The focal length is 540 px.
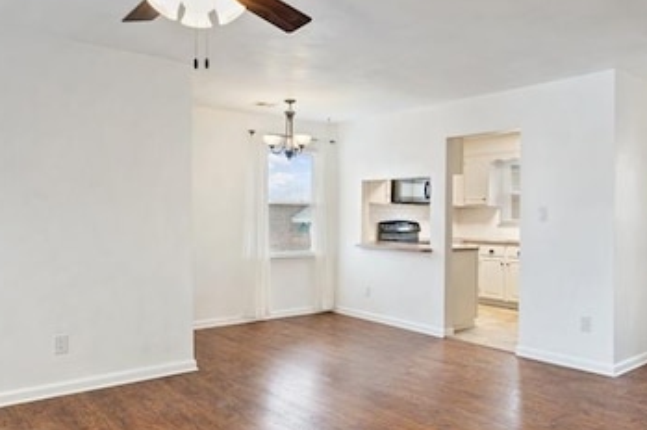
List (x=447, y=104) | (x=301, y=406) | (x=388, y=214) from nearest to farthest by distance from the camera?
(x=301, y=406) → (x=447, y=104) → (x=388, y=214)

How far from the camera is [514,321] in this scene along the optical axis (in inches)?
251

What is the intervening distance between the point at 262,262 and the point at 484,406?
353cm

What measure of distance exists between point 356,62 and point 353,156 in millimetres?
2704

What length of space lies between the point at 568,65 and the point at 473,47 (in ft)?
3.09

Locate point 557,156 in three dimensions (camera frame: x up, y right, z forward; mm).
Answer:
(511, 2059, 4579)

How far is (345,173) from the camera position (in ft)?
22.9

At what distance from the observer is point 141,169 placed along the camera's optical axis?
4328 millimetres

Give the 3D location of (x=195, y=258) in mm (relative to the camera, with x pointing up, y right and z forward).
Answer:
(-477, -1368, 6100)

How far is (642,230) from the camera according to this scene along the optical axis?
14.6 ft

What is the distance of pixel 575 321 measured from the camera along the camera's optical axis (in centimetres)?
443

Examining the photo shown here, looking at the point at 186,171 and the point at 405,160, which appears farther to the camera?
the point at 405,160

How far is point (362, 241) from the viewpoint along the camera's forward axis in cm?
675

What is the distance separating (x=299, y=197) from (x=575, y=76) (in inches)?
142

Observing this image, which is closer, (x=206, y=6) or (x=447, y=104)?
(x=206, y=6)

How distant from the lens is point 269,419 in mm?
3413

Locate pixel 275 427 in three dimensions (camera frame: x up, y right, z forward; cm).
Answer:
(-127, -27, 329)

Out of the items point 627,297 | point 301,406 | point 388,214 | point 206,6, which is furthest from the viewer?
point 388,214

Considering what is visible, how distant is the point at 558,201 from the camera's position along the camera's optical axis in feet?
15.0

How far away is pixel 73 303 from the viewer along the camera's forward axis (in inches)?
160

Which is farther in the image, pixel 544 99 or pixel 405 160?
pixel 405 160

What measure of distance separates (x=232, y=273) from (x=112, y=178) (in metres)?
2.45

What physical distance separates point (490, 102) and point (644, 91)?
1341 millimetres
